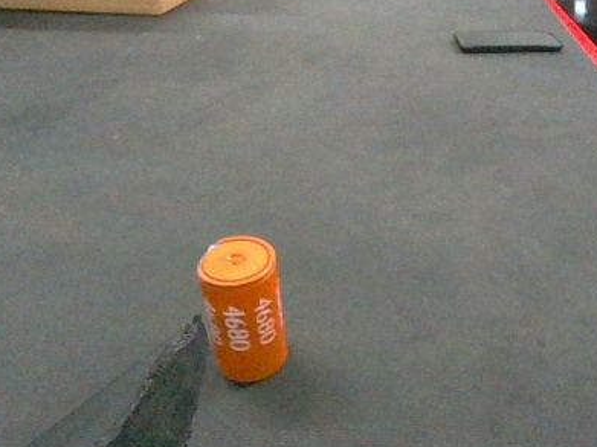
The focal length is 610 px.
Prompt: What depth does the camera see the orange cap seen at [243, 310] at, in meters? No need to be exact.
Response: about 0.34 m

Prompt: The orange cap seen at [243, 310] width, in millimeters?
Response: about 43 mm

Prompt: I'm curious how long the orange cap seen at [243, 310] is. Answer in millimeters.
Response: about 91 mm

